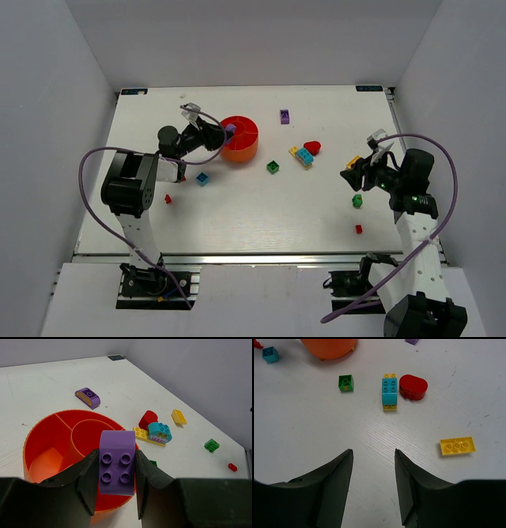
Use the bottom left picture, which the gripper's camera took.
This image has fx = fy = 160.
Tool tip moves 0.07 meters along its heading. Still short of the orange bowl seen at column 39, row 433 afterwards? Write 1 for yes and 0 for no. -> 0
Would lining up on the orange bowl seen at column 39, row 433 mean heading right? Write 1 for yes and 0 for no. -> 0
